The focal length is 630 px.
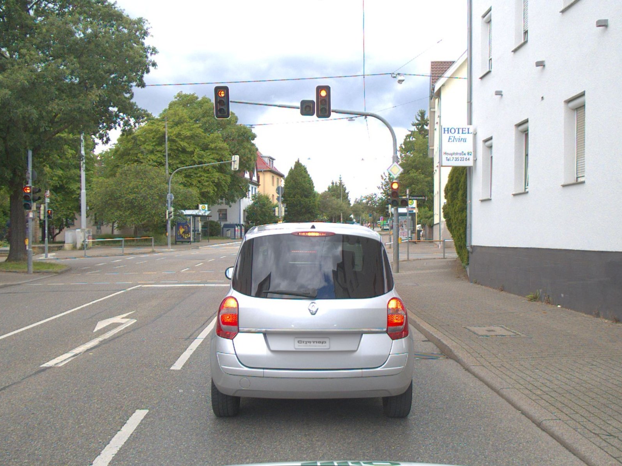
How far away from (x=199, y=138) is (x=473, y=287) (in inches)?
2042

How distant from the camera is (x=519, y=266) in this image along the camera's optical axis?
43.4 ft

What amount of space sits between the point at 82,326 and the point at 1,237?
4794 centimetres

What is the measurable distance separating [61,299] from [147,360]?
7763mm

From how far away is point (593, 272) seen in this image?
1006 centimetres

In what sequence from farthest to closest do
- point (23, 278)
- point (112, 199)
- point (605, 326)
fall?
1. point (112, 199)
2. point (23, 278)
3. point (605, 326)

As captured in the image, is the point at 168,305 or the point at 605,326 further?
the point at 168,305

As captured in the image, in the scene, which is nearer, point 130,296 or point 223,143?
point 130,296

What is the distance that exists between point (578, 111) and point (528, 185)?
2.40 m

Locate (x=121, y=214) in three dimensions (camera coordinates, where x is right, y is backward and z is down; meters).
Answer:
(-14.68, -48.64, -1.39)

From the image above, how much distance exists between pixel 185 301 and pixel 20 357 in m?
5.43

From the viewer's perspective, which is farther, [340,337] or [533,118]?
[533,118]

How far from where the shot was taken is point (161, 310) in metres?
12.0

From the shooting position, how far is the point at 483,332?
8759 mm

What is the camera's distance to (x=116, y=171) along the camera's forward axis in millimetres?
63222

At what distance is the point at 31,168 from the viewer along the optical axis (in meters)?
22.4

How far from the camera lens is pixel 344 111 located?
70.6 ft

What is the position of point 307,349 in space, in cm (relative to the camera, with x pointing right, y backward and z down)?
(-3, -470, 83)

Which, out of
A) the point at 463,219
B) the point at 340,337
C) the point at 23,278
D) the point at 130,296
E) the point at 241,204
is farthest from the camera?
the point at 241,204

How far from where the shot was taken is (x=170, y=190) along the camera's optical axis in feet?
152

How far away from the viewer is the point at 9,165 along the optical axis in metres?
25.5

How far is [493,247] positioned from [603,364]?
27.4 feet

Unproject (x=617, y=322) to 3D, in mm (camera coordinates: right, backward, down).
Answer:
(4535, -9236, 1255)
